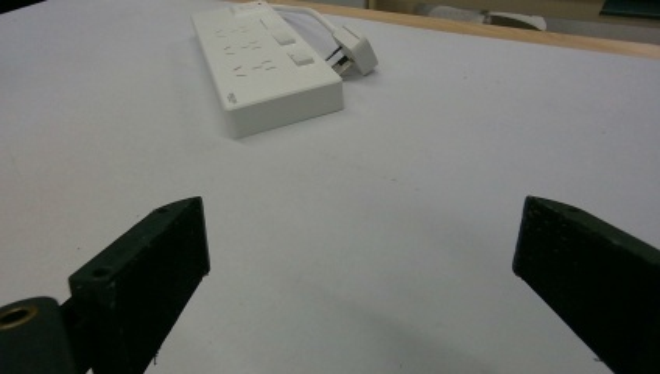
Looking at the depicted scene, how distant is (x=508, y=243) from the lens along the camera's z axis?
166 millimetres

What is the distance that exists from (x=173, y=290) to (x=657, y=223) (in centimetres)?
22.2

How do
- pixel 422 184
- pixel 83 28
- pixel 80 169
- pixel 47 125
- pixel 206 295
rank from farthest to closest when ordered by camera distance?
pixel 83 28 > pixel 47 125 > pixel 80 169 > pixel 422 184 > pixel 206 295

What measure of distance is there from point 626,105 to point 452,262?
0.205 m

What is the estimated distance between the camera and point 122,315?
0.061 metres

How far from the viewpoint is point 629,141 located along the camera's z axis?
21.7 centimetres

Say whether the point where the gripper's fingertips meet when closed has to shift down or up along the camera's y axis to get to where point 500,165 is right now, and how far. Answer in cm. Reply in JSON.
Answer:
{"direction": "up", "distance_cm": 1.9}

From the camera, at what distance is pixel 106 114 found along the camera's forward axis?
27.5 cm

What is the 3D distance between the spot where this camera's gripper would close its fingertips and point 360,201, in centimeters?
8.0

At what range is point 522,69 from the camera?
0.292 meters

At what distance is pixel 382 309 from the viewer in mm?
146

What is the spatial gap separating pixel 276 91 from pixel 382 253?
137mm

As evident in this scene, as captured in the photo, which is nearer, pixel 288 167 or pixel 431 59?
pixel 288 167

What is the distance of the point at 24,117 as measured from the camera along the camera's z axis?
10.91 inches

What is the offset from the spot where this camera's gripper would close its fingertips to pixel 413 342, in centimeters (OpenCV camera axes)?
(2.5, 5.6, 2.3)

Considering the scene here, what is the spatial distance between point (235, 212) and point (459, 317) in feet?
0.410

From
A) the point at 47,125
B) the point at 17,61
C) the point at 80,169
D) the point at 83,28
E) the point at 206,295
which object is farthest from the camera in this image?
the point at 83,28

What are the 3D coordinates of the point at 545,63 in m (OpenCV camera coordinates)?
(0.193, -0.110, 0.299)

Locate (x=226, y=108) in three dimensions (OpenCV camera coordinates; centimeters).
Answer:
(-6.9, -5.2, 22.6)

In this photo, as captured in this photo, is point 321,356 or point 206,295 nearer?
point 321,356

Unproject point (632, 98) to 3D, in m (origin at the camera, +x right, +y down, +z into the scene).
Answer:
(0.227, -0.066, 0.252)

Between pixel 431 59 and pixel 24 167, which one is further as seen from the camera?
pixel 431 59

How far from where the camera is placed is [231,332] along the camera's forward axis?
14.2 centimetres

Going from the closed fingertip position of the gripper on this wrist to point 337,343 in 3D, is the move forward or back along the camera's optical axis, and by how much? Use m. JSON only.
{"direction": "forward", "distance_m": 0.024}

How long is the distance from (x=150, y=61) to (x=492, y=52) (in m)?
0.340

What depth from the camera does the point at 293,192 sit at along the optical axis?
0.656ft

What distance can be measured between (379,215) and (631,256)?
124 millimetres
